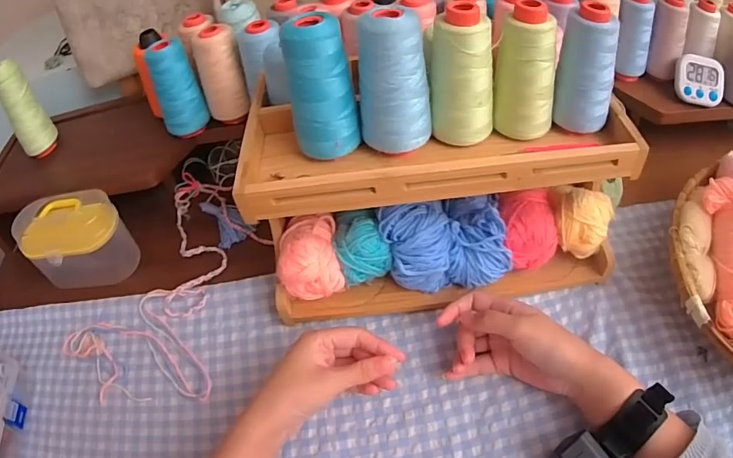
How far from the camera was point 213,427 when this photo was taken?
382 mm

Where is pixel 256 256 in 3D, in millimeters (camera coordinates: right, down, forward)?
(-118, 30, 501)

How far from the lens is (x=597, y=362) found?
0.322m

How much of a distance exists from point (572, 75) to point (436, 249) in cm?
18.4

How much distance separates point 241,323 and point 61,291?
9.75 inches

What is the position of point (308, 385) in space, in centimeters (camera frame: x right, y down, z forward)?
(-4.3, 11.8, 34.1)

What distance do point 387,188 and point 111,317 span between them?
33.8 cm

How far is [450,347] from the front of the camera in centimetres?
41.2

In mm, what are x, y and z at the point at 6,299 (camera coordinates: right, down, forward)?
(-468, 102, 482)

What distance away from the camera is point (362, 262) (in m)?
0.414

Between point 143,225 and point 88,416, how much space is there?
0.252m

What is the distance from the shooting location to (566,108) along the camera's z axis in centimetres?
35.4

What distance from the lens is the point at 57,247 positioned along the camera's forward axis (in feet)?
1.435

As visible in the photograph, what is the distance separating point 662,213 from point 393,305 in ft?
1.083

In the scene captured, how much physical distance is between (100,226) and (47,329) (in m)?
0.148

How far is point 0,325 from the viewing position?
1.487 feet

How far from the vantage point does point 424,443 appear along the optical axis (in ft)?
1.180

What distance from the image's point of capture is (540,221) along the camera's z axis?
399 millimetres
